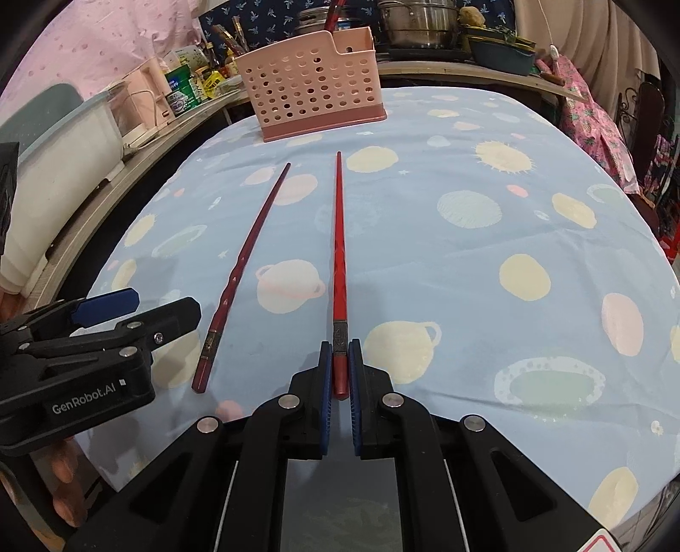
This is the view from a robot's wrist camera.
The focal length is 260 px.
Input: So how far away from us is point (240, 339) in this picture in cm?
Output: 15 cm
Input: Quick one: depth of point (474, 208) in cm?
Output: 17 cm
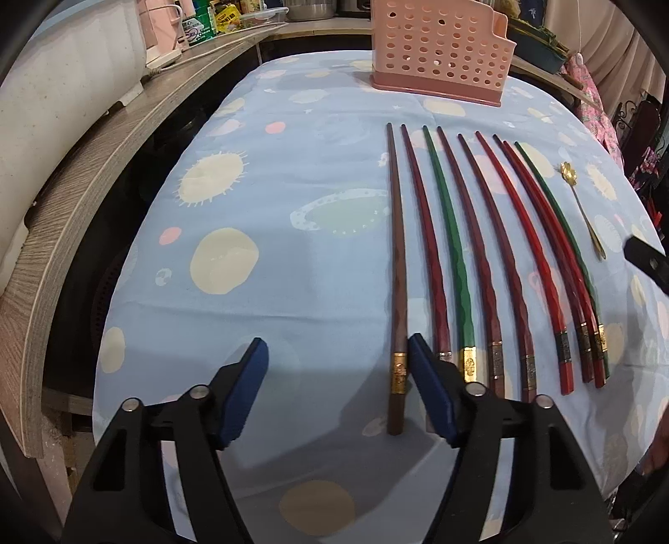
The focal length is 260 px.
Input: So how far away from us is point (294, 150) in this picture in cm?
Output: 20 cm
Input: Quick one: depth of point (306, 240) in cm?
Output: 15 cm
